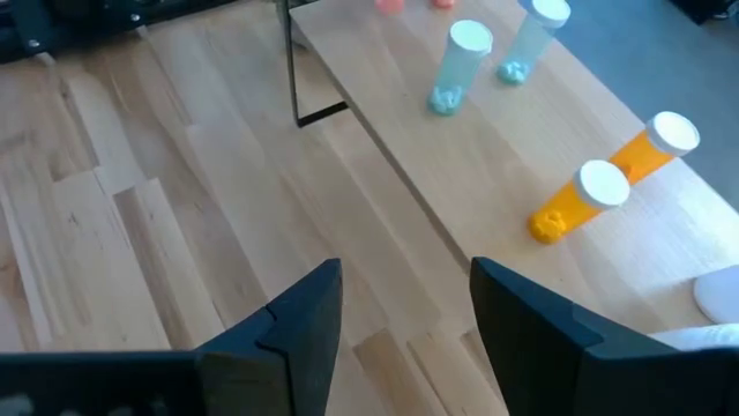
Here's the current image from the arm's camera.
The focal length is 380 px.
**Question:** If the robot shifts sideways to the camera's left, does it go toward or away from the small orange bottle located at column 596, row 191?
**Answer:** Away from

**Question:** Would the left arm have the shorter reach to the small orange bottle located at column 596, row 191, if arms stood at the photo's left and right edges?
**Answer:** No

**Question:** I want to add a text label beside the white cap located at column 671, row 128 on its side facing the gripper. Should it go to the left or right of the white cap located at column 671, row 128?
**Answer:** Left

